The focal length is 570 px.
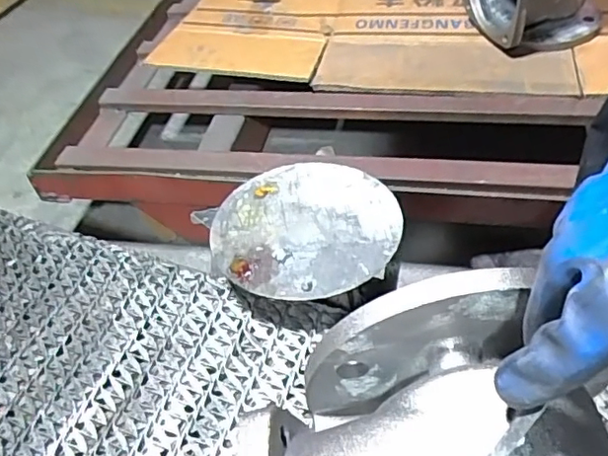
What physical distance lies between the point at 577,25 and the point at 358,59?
1.112 ft

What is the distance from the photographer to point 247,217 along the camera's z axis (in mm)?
517

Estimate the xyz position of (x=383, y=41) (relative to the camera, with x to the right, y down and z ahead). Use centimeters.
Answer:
(13.1, -30.7, 93.6)

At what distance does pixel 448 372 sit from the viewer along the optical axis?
0.274 m

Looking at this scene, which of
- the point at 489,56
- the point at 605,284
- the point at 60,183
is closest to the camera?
the point at 605,284

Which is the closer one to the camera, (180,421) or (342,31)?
(180,421)

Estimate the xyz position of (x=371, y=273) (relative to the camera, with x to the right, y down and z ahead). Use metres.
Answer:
(0.055, 0.037, 0.458)

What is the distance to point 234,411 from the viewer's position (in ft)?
1.428

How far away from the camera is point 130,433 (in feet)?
1.417

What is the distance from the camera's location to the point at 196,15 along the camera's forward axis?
3.244ft

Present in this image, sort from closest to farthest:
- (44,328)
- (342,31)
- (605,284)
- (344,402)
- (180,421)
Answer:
(605,284) < (344,402) < (180,421) < (44,328) < (342,31)

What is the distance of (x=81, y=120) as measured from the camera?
88.3cm

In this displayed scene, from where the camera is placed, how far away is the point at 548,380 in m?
0.214

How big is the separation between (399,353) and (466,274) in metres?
0.058

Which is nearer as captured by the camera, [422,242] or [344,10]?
[422,242]

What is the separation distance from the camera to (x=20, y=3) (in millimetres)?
1371

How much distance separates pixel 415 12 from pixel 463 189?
433 mm

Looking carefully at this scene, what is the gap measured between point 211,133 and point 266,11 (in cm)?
29.4

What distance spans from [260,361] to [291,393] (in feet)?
0.125

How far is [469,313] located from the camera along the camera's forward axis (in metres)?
0.272

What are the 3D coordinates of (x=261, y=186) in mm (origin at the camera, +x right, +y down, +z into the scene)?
(-41, -40, 544)

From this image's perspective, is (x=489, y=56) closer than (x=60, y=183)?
No

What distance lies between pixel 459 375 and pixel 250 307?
26.0 cm
